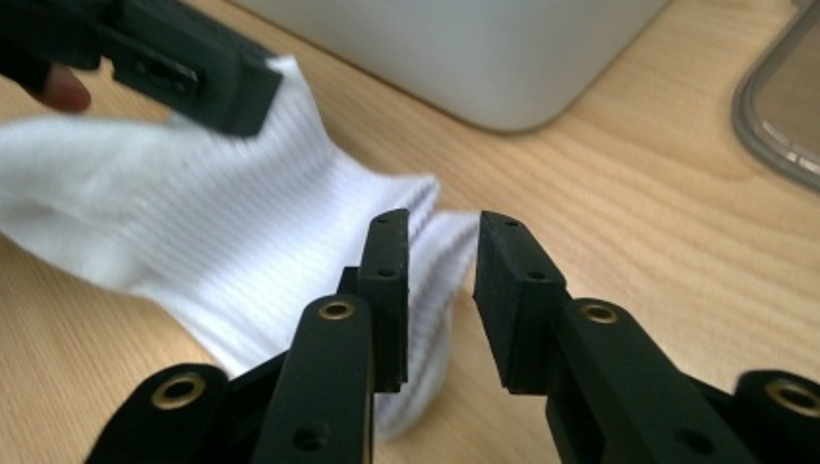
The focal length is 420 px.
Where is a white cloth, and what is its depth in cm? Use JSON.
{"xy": [205, 221], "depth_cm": 14.4}
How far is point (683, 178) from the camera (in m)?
0.158
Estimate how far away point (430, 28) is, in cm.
15.2
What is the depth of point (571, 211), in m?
0.156
